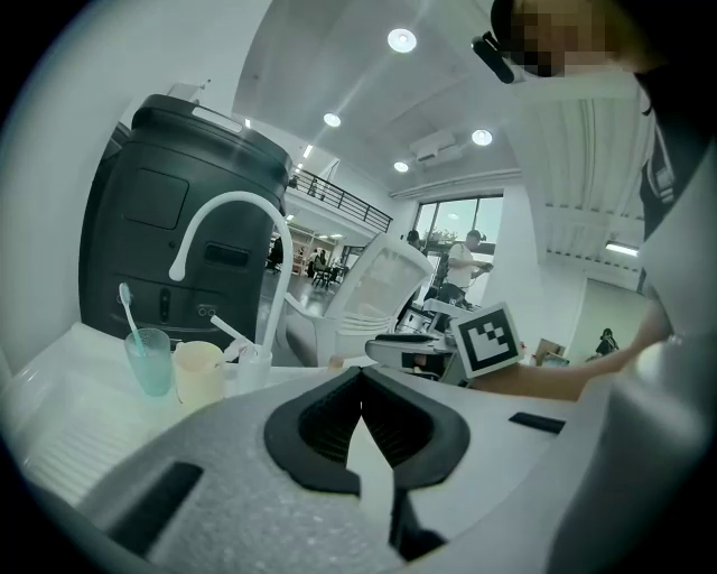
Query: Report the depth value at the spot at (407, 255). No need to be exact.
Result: 0.6 m.
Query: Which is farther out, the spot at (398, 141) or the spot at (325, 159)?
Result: The spot at (325, 159).
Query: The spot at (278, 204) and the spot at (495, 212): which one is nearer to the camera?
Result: The spot at (278, 204).
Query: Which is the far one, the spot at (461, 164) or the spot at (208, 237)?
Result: The spot at (461, 164).
